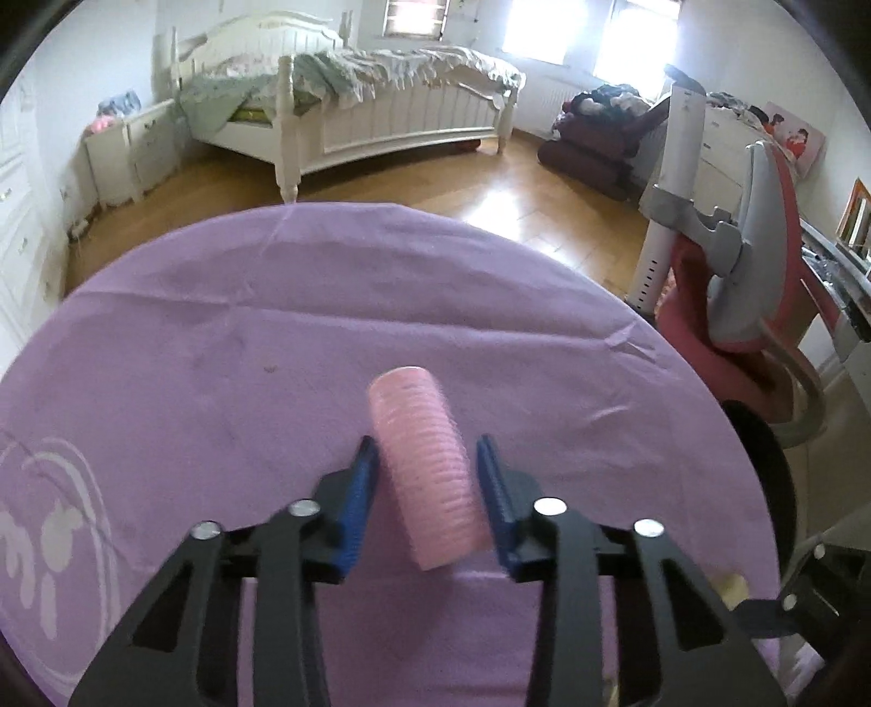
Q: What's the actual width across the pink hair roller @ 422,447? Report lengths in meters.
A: Somewhere near 0.027 m.
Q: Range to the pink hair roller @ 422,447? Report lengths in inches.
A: Approximately 4.3 in.
